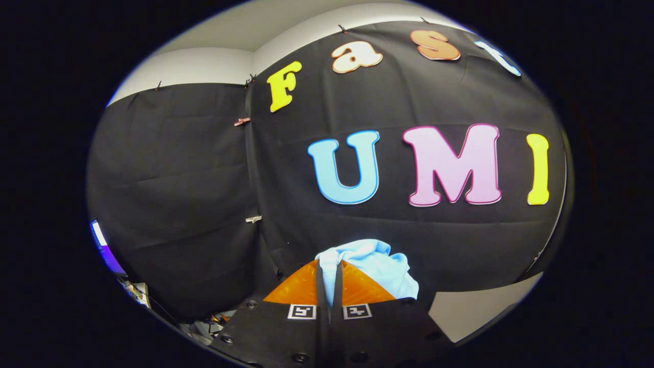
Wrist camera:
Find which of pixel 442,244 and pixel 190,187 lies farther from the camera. pixel 190,187
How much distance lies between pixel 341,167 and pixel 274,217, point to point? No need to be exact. about 60 cm
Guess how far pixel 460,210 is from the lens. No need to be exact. about 46 cm
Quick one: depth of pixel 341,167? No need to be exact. about 68 cm
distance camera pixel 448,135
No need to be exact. about 43 cm
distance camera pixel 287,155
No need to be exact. about 83 cm
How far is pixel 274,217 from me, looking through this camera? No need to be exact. about 101 cm
